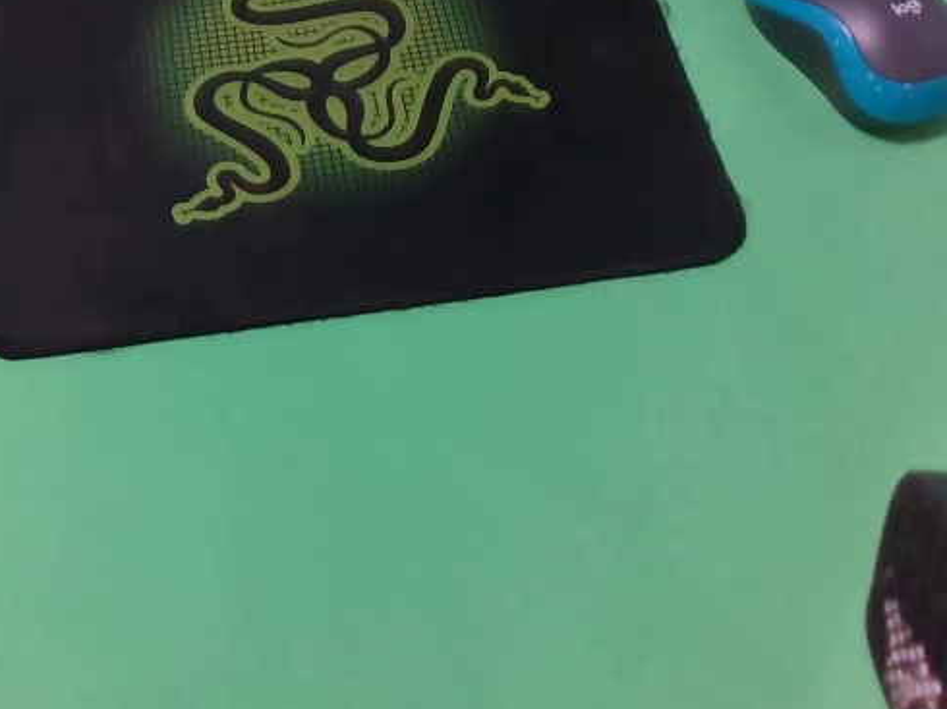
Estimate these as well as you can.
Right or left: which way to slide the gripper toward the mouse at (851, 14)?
Right.

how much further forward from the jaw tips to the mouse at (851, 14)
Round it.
33 cm.

